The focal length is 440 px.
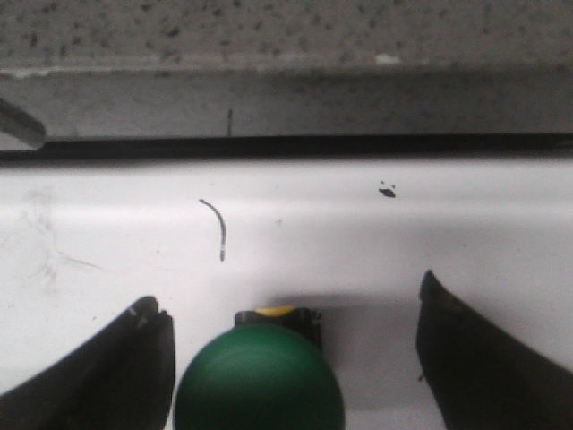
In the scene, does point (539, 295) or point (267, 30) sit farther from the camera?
point (539, 295)

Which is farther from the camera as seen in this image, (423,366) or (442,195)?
(442,195)

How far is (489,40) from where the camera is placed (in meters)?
0.097

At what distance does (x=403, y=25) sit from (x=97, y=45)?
7.1 cm

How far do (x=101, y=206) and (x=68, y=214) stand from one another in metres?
0.015

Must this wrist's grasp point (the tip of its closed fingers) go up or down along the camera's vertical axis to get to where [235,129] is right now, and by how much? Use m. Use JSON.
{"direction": "up", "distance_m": 0.056}

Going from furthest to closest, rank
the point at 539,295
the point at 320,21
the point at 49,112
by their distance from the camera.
the point at 539,295 > the point at 49,112 > the point at 320,21

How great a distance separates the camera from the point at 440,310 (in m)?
0.099

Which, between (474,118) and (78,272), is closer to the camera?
(474,118)

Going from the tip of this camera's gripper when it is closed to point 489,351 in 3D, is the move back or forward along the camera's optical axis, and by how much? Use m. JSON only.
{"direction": "back", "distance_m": 0.035}

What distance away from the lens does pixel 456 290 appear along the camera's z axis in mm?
175

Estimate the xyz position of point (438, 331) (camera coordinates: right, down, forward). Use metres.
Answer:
(0.035, 0.029, 0.101)

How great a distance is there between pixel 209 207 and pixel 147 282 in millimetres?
41

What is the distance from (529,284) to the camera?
173mm

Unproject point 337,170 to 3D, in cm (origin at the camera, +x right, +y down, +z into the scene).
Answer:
(2.3, -1.4, 18.8)

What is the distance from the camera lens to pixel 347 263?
0.180m

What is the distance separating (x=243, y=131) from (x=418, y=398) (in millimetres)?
119

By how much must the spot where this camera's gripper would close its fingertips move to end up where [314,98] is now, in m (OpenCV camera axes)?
(0.005, -0.060, 0.000)

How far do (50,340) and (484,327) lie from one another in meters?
0.169

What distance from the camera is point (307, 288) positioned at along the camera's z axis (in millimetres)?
180

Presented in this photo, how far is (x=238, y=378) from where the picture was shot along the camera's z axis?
0.100m

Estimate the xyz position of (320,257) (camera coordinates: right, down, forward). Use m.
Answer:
(0.015, 0.022, 0.182)

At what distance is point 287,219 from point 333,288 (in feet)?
0.111

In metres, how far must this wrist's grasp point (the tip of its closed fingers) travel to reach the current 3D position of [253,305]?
0.066

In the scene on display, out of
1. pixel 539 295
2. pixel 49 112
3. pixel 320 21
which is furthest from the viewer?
pixel 539 295

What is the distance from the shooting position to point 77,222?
193 millimetres

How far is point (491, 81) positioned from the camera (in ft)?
0.347
